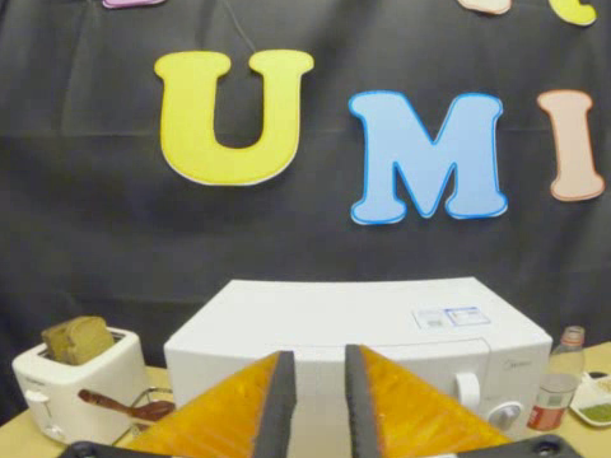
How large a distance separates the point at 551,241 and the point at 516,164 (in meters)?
0.223

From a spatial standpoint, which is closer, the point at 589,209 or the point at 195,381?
the point at 195,381

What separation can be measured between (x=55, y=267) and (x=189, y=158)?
43.0 cm

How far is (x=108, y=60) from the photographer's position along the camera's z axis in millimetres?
794

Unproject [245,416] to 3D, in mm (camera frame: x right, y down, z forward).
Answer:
(-17, 61, 104)

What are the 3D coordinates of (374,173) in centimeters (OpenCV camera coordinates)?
(14.8, -13.2, 84.8)

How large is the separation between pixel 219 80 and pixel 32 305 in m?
0.758

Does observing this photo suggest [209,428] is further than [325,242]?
No

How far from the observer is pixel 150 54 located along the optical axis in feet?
2.642

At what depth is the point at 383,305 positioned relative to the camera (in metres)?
0.555

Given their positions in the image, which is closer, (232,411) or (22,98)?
(232,411)

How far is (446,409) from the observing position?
4.04 inches

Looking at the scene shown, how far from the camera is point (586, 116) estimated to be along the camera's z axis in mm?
831

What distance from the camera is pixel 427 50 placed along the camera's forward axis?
0.846m

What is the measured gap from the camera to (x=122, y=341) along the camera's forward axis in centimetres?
63.5

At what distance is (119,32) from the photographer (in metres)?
0.796

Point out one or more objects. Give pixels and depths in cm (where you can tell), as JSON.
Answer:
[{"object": "white toaster", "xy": [73, 387], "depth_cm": 46.1}, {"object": "white microwave oven", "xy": [340, 340]}, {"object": "small bottle", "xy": [558, 397], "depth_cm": 45.7}]

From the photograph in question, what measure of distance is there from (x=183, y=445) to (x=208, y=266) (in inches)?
30.59
